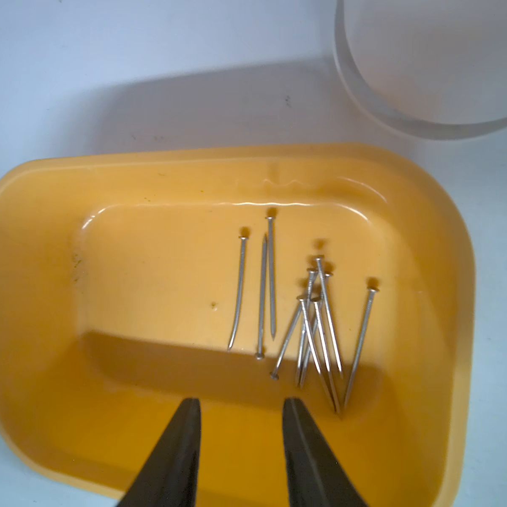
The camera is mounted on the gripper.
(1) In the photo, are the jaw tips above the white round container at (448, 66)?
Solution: No.
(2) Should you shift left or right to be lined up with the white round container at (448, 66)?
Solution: The white round container at (448, 66)? right.
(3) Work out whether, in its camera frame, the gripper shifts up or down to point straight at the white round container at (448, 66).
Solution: Head up to aim at the white round container at (448, 66).
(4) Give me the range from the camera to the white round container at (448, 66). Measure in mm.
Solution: That's 149 mm.
